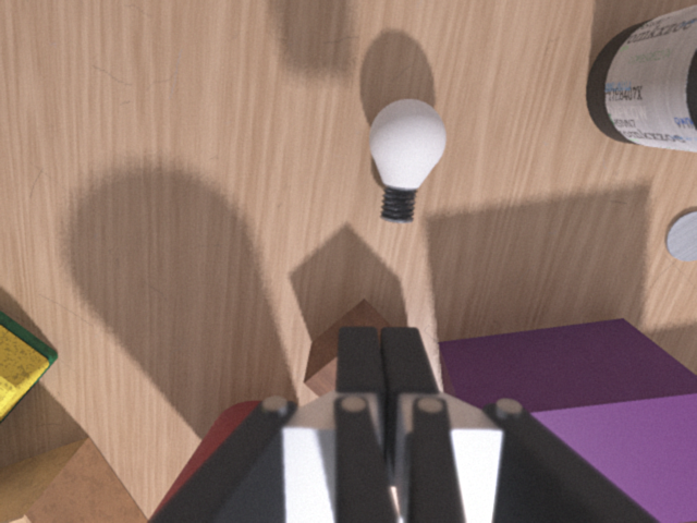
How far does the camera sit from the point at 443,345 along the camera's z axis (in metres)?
0.211

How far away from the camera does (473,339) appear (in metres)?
0.212

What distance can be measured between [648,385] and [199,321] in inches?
7.30

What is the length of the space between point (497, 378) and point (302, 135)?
4.94 inches

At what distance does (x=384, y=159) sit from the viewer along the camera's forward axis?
165 mm

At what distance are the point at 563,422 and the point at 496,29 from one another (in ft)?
0.480

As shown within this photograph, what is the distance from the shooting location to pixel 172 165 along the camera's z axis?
191 millimetres

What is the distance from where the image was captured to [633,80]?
0.484ft

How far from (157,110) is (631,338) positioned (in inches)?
8.60

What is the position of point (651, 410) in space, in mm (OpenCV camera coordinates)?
(105, 51, 157)

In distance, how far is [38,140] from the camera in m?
0.189

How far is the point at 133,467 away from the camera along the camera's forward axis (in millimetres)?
242

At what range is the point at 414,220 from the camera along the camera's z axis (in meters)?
0.197

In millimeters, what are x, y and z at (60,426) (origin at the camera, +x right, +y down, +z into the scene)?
(-149, 85, 234)

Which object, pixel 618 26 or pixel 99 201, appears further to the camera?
pixel 99 201

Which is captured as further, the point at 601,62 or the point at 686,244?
the point at 686,244

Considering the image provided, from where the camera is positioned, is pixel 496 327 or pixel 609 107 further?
pixel 496 327
